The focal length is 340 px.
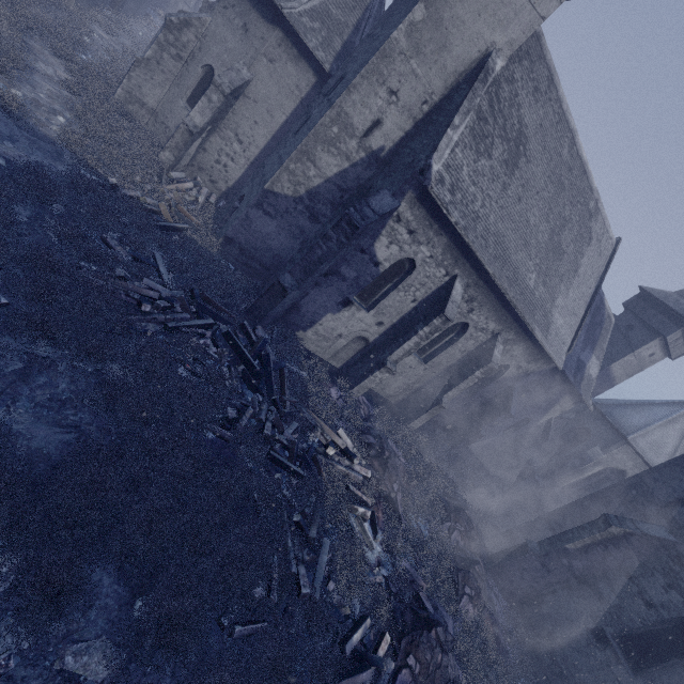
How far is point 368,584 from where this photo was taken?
795 centimetres

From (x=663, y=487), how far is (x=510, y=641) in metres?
8.56

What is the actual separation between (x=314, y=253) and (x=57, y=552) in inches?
335

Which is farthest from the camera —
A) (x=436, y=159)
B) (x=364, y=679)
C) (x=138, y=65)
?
(x=138, y=65)

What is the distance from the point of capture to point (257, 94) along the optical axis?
13.5 m

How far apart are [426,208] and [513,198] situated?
420 centimetres

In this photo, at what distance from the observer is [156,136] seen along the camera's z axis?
15141 mm

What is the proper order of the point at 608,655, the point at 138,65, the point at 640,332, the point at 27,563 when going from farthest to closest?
1. the point at 640,332
2. the point at 138,65
3. the point at 608,655
4. the point at 27,563

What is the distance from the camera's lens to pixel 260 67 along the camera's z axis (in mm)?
13000

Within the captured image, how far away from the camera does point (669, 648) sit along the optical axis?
1030 cm

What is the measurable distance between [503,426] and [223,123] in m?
22.3

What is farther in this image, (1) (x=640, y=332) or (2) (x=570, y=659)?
(1) (x=640, y=332)

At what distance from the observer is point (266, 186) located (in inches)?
467

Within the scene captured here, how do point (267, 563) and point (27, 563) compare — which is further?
point (267, 563)

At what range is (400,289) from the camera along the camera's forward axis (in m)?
12.8

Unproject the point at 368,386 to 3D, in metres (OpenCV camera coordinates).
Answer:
(1.06, 1.80, 13.89)

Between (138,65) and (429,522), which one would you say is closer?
(429,522)

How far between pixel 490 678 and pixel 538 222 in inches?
604

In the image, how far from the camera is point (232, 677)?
16.3 ft

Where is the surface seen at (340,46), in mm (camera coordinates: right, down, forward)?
(-62, -11435, 13234)

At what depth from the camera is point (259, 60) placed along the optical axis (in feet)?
42.2

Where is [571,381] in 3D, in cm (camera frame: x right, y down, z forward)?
(1251, 213, 1866)

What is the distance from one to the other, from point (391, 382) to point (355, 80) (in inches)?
459
